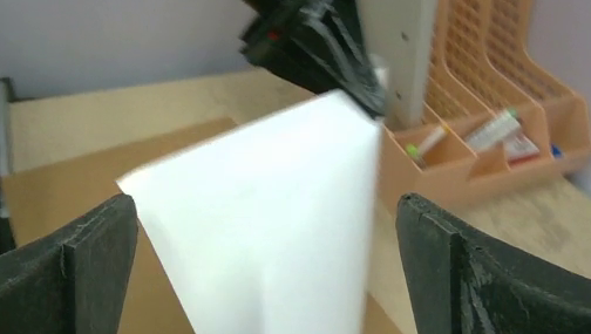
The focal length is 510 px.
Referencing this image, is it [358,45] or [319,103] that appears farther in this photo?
[358,45]

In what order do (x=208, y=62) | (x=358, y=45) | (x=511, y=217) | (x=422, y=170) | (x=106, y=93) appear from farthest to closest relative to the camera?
(x=208, y=62) > (x=106, y=93) > (x=511, y=217) > (x=422, y=170) > (x=358, y=45)

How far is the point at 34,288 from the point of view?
84 mm

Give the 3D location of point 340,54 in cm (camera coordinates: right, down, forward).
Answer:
(2.8, -7.1, 32.0)

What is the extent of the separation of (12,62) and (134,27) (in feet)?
0.581

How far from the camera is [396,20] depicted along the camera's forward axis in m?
0.555

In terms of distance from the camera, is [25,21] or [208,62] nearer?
[25,21]

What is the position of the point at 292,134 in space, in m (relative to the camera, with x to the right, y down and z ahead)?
(-0.002, -0.017, 0.262)

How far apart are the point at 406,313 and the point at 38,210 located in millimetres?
413

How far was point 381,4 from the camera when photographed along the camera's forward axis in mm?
572

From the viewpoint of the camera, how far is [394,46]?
0.582 meters

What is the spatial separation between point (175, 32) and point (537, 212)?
567 millimetres

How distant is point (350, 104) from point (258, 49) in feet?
0.224

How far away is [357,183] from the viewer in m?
0.289

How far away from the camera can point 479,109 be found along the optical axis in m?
0.672

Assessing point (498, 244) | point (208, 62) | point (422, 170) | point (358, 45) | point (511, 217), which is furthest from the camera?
point (208, 62)

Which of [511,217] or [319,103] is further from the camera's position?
[511,217]

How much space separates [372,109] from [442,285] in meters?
0.221

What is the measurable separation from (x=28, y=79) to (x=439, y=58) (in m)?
0.594

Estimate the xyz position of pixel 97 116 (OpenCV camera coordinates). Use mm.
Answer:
(-271, -69, 683)

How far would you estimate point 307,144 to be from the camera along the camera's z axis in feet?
0.872

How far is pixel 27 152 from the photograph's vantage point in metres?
0.616

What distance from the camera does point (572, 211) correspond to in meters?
0.680
